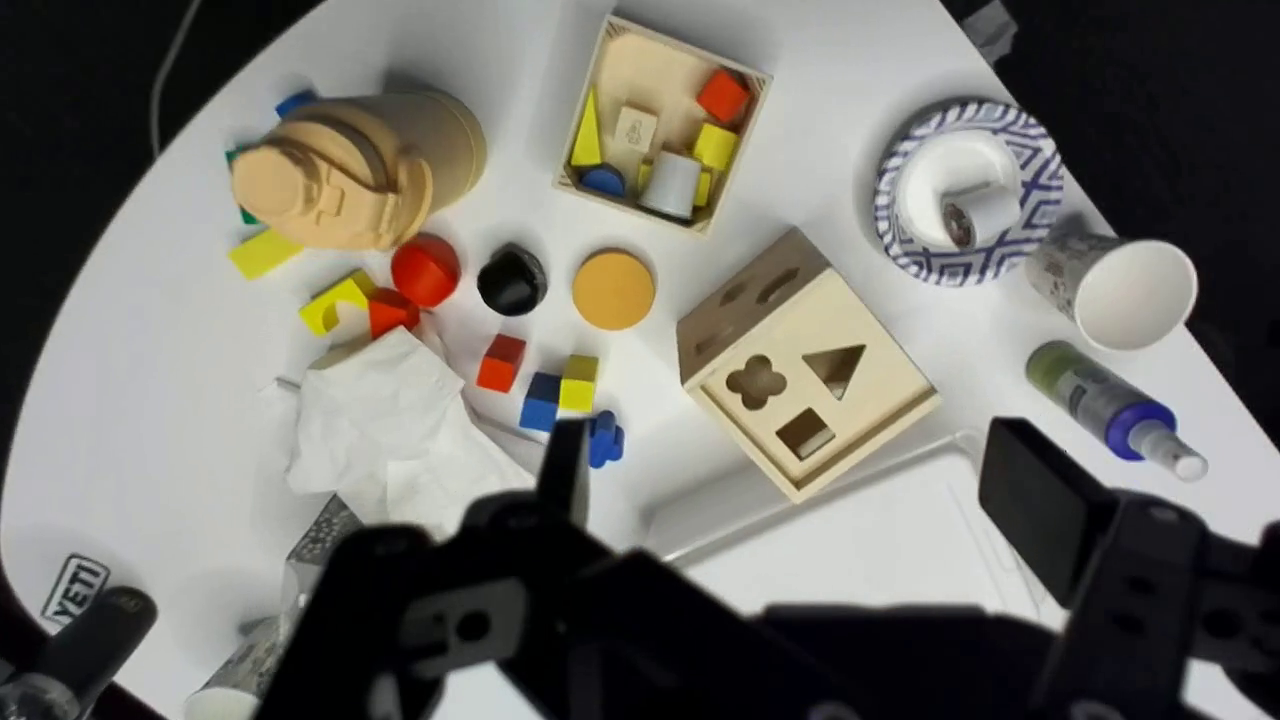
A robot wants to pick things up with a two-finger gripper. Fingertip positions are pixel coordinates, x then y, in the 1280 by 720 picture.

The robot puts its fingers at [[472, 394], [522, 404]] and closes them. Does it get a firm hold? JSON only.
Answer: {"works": false, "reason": "misses"}

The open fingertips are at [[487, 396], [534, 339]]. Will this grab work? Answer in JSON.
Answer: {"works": true}

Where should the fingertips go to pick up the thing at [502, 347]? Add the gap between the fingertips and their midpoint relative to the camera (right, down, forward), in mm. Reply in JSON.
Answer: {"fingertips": [[475, 354], [529, 370]], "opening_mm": 50, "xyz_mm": [-129, 0, 659]}

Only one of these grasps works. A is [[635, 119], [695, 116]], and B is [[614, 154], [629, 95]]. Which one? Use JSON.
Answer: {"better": "B", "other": "finger_hits_object"}

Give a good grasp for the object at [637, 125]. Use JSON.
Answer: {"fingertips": [[607, 114], [667, 115]]}

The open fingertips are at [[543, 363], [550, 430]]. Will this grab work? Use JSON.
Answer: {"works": true}

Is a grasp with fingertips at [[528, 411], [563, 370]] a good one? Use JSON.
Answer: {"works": false, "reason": "finger_hits_object"}

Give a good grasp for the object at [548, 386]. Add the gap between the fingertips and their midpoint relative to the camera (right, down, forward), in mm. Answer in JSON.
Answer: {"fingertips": [[546, 367], [574, 409]], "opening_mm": 48, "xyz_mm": [-78, 24, 667]}

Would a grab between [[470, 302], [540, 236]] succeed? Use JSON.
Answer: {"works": true}

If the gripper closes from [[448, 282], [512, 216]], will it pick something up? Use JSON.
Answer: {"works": false, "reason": "slips"}

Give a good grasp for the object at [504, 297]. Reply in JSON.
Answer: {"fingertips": [[477, 255], [551, 303]]}

